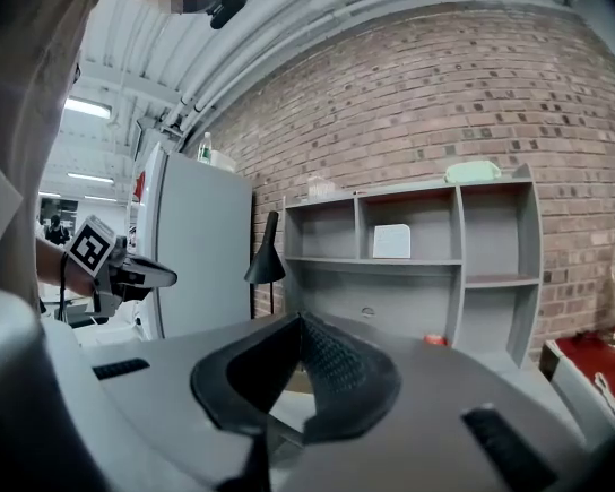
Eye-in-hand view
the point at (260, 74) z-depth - 1076 mm.
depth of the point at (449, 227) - 491 mm.
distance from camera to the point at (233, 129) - 1264 mm.
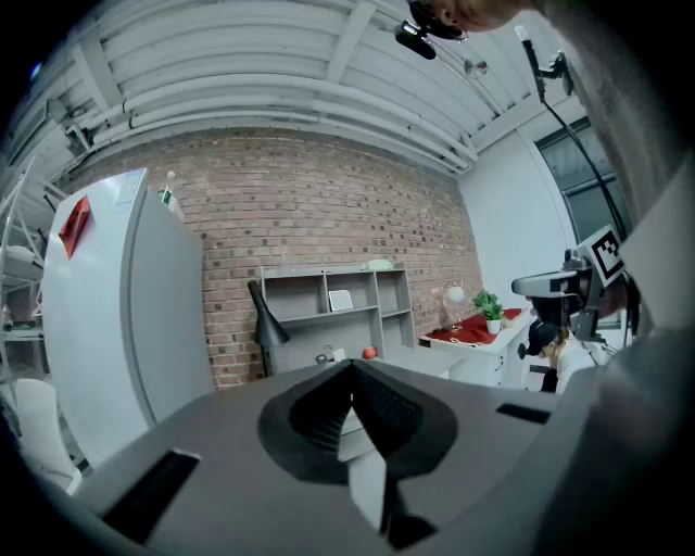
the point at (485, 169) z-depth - 1517 mm.
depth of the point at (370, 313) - 1040 mm.
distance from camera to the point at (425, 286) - 1325 mm.
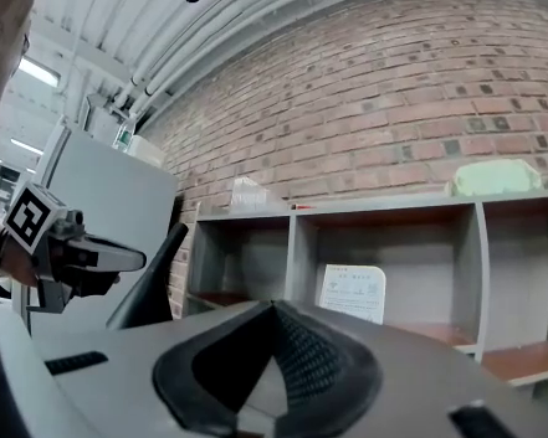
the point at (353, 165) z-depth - 462 mm.
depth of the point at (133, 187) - 635 mm.
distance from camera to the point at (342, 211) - 311 mm.
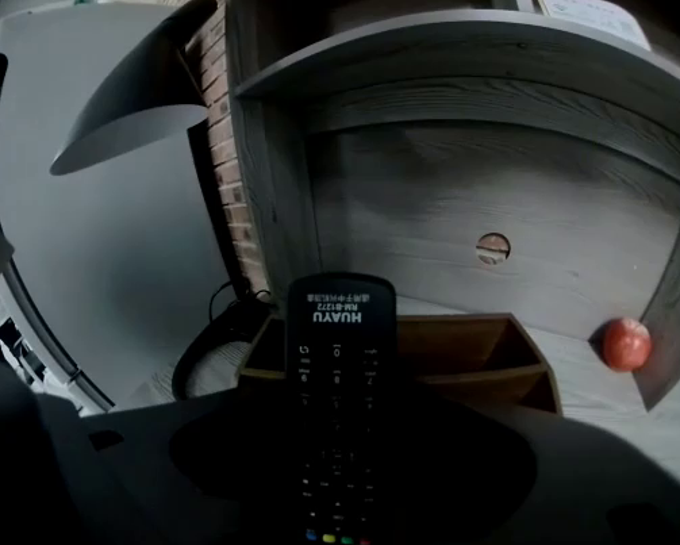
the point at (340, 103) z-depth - 258 mm.
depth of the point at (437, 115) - 211 mm.
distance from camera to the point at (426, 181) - 265 mm.
